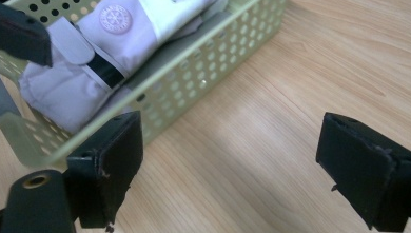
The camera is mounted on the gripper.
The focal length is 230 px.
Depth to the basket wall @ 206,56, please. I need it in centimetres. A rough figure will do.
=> Around 20 centimetres.
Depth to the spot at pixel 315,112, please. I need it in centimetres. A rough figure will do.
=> Around 23 centimetres.
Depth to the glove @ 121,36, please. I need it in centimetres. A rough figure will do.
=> Around 23 centimetres.
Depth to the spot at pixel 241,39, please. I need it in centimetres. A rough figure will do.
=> Around 23 centimetres.
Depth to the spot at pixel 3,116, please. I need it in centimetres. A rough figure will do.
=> Around 17 centimetres.
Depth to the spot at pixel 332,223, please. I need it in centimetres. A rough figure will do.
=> Around 18 centimetres.
